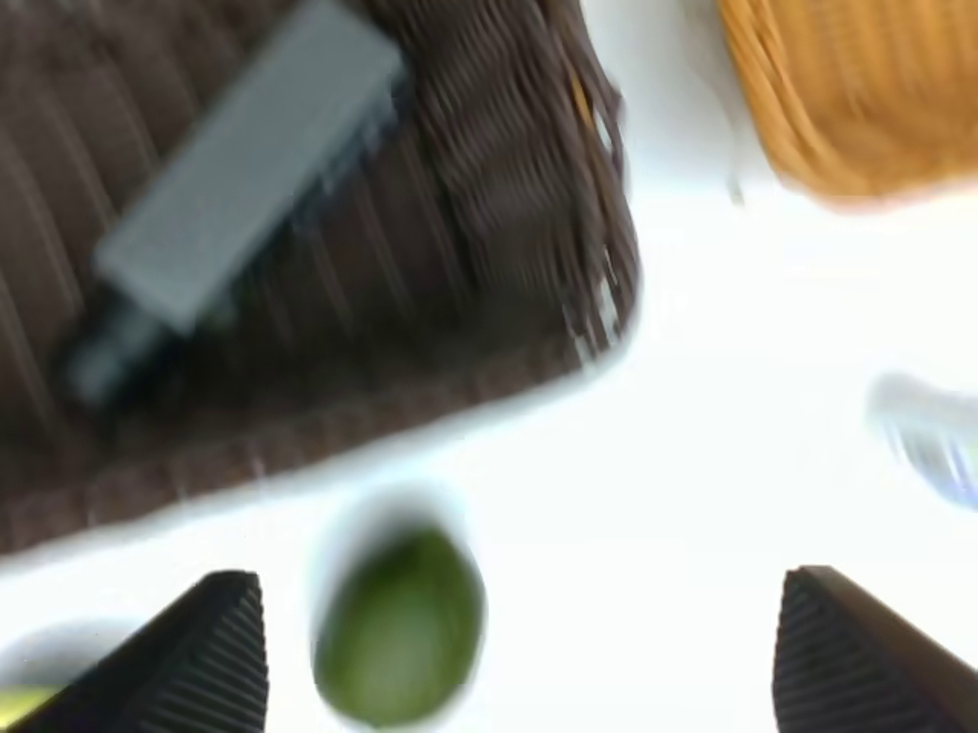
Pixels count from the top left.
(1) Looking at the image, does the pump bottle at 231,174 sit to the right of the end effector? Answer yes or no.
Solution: No
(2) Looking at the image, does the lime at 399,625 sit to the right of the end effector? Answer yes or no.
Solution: No
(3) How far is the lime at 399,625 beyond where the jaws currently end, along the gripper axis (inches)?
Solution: 5.9in
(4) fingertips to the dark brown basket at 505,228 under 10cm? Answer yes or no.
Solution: No
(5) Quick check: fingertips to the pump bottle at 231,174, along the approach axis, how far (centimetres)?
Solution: 16.0cm
